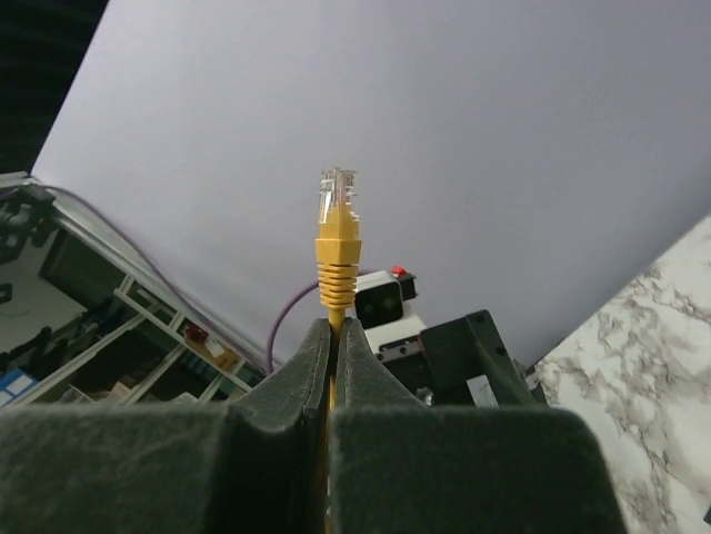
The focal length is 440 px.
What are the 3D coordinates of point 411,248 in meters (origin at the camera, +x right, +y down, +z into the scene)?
(0.090, -0.035, 0.743)

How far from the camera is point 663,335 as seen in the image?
533 millimetres

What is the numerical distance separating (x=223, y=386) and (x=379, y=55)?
8.035ft

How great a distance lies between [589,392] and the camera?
581 millimetres

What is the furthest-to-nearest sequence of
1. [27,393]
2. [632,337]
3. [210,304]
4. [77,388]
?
[77,388] → [27,393] → [210,304] → [632,337]

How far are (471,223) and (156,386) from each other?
2.435 metres

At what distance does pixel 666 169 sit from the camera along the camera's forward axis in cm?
63.8

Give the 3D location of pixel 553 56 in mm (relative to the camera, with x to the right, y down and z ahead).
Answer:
(277, -302, 613)

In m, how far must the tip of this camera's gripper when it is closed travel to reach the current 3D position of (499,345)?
0.226

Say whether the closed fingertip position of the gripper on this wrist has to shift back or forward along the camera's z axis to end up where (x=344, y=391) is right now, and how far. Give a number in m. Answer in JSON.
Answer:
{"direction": "back", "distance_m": 0.065}

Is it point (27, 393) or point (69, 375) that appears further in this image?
point (69, 375)

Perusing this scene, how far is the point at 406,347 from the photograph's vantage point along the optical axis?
1.202 ft

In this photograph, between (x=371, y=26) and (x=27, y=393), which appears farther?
(x=27, y=393)

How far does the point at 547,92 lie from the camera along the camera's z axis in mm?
630

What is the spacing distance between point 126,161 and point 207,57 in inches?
9.44

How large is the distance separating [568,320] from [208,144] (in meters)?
0.679

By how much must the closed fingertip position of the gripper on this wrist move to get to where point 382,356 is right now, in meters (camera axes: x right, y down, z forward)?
(0.026, 0.053, 0.217)

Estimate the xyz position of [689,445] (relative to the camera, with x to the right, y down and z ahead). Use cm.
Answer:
(32.2, 17.1, 42.0)

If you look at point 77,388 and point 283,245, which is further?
point 77,388

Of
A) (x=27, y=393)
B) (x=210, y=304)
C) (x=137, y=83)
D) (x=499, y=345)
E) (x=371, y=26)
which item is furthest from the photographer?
(x=27, y=393)

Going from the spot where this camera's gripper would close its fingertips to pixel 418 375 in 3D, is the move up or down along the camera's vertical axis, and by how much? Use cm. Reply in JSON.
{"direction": "down", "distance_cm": 6.9}

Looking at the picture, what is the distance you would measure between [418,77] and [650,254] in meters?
0.456

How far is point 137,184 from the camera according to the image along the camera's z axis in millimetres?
778

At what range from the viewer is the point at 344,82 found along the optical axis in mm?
664

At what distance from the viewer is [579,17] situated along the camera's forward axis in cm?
59.3

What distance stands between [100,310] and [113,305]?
83mm

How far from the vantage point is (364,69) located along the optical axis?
2.147 ft
